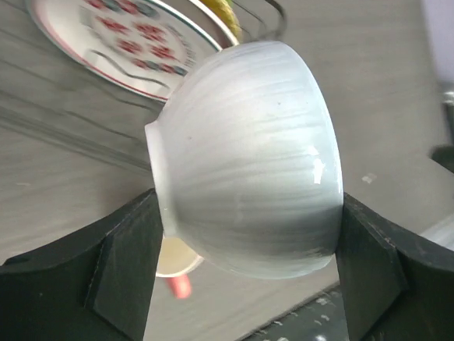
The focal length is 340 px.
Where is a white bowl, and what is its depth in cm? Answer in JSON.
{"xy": [244, 154], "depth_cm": 11.4}
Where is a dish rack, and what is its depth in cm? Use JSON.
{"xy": [79, 114], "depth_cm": 39.1}
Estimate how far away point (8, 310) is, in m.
0.06
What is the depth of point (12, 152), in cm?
35.6
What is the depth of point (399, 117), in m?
0.71
